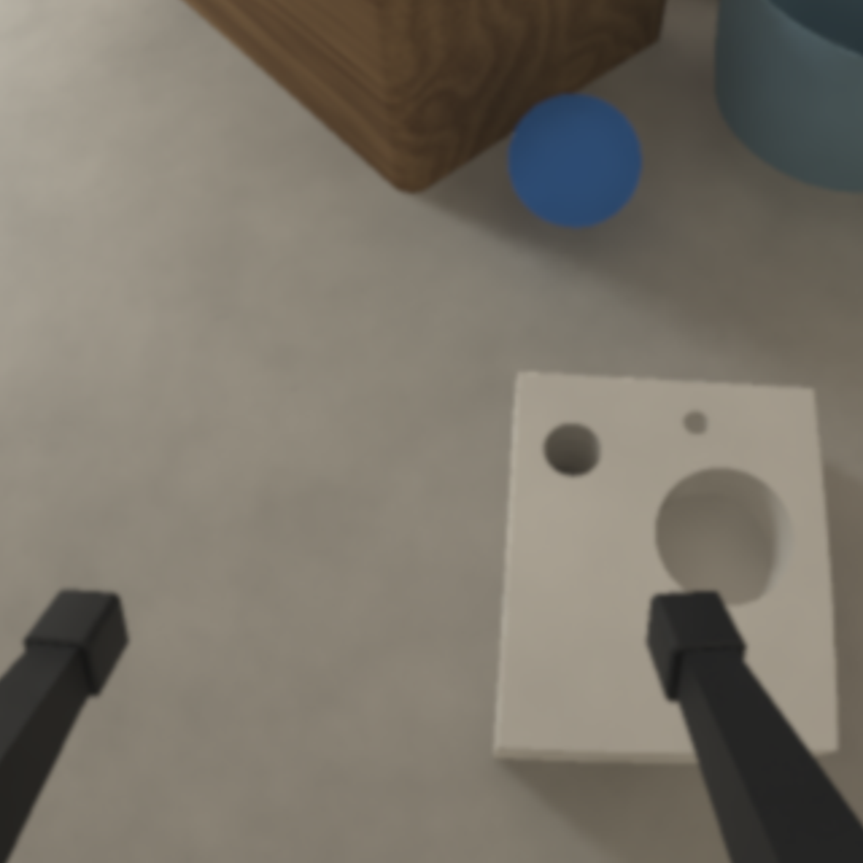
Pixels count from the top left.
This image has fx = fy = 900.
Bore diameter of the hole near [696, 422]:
1cm
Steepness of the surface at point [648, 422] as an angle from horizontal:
0°
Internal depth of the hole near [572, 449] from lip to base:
4cm
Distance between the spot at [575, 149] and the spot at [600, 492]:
14cm
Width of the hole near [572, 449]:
2cm
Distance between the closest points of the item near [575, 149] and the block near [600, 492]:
8cm
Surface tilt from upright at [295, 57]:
0°
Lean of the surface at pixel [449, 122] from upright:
0°
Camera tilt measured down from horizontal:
66°
